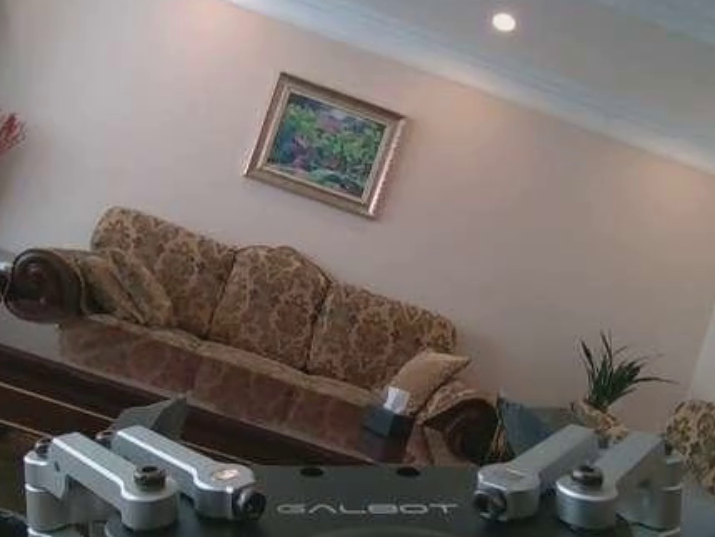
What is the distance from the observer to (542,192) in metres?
3.945

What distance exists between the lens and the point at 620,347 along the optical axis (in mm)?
3982

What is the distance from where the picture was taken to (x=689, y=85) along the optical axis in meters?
3.558

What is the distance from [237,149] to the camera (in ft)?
12.172

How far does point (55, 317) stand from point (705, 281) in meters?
3.668

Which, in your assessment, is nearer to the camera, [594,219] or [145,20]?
[145,20]

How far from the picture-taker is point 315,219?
3.776 m

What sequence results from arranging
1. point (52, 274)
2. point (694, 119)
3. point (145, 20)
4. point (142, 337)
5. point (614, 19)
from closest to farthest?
point (142, 337), point (52, 274), point (614, 19), point (145, 20), point (694, 119)

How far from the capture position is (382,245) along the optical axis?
12.547 feet

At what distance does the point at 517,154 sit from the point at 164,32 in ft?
7.145

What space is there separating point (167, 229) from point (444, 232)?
62.28 inches

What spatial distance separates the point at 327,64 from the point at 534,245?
1.617 m

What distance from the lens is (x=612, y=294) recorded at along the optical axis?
3987 mm

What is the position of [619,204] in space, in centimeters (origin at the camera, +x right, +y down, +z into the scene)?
(156.2, -38.7, 400.8)

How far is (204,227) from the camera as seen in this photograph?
3.693 meters

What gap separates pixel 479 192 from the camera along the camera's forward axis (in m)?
3.894

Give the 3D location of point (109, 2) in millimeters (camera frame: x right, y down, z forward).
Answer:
(-1419, -1522, 3599)

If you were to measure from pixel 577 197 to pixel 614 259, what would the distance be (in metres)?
0.430

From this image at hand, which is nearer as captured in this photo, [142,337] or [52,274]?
[142,337]

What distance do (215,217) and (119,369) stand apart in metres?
2.025

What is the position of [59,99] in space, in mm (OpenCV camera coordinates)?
(-1693, -962, 3567)

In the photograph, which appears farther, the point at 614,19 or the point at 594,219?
the point at 594,219

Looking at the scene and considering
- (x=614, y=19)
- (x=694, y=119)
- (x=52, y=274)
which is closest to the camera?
(x=52, y=274)
